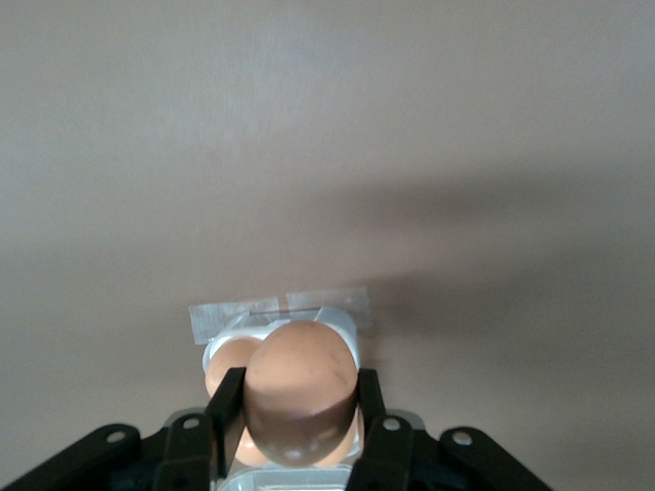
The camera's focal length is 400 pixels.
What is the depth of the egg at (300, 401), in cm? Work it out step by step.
True size ≈ 5.0 cm
Edge pixels: (300, 321), (300, 465)
Apparent size = 465 − 321 = 144 px
Depth = focal length × true size / apparent size = 400 × 5.0 / 144 = 13.9 cm
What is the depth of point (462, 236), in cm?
25.5
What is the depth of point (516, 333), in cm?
26.8
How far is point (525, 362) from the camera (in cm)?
27.2
